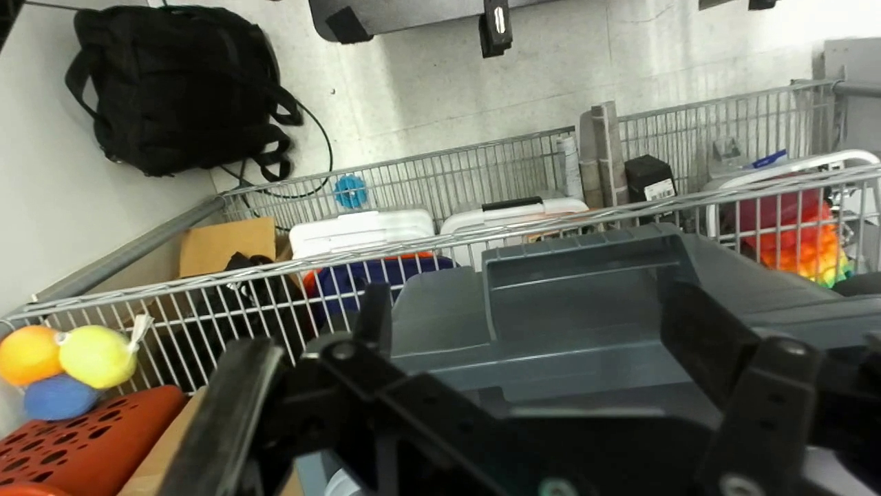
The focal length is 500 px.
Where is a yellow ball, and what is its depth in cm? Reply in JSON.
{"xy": [99, 362], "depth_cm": 59.3}
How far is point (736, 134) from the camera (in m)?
1.096
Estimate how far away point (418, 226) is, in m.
0.986
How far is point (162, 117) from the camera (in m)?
0.894
